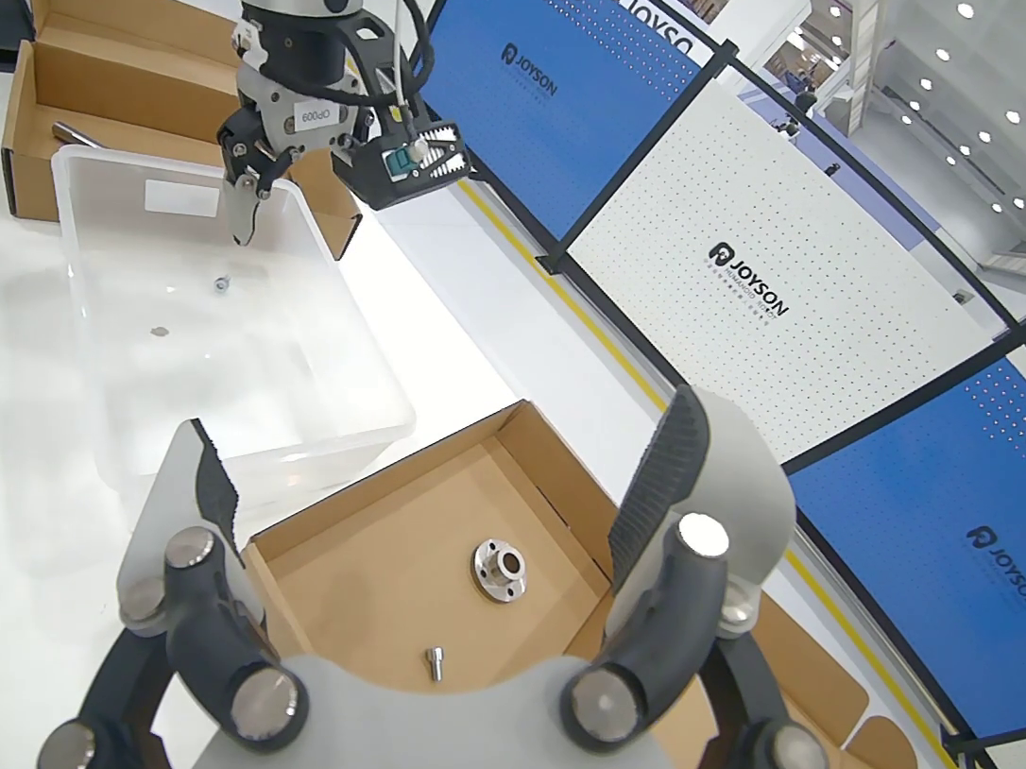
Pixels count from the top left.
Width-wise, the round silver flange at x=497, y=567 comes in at 4.6 centimeters.
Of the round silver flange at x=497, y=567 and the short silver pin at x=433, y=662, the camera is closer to the short silver pin.
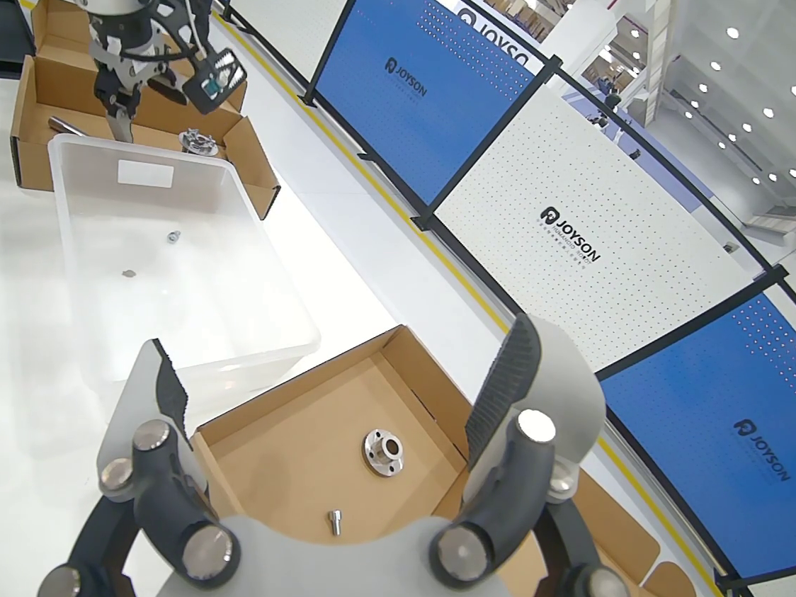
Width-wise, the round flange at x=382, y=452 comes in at 4.5 centimeters.
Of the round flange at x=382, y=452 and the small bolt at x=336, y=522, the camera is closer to the small bolt.
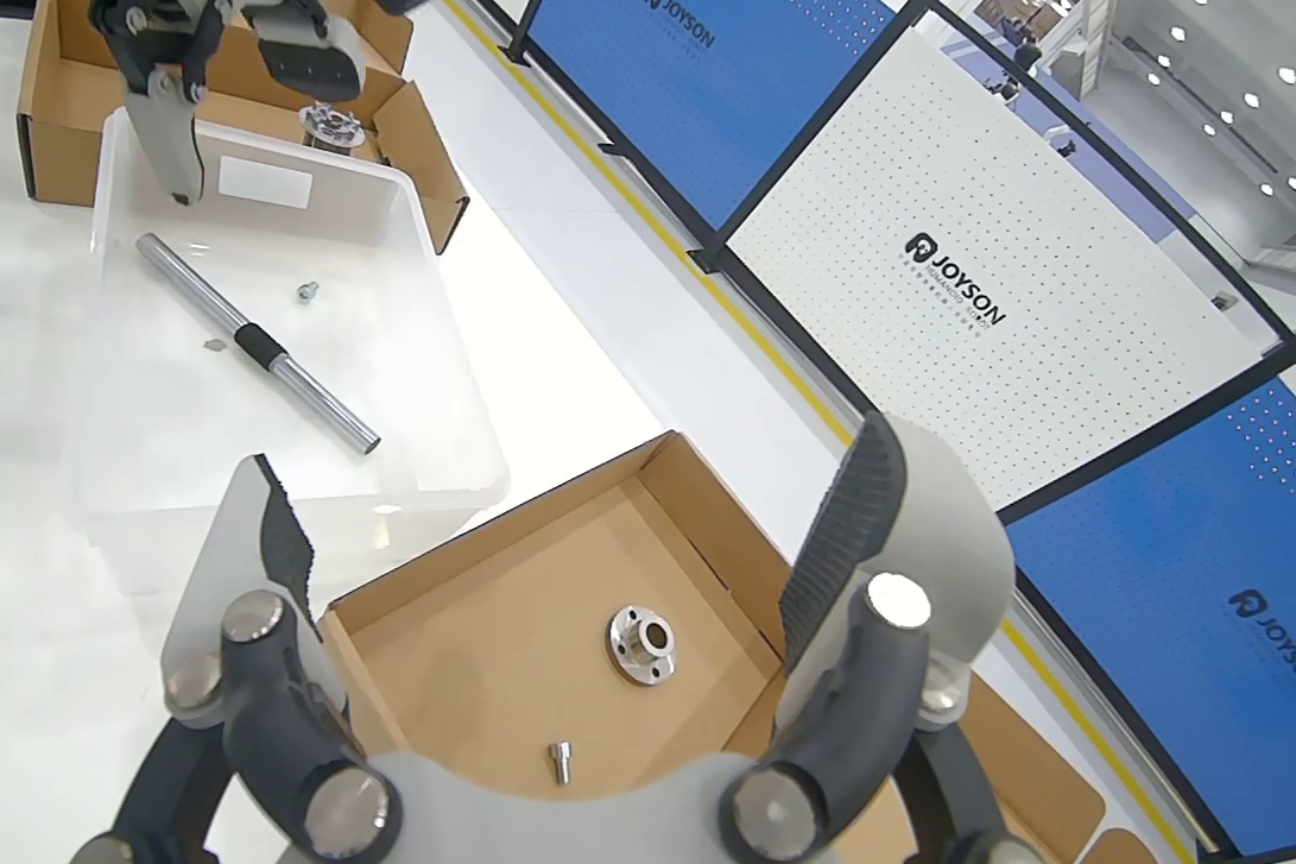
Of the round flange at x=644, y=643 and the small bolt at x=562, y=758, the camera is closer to the small bolt.
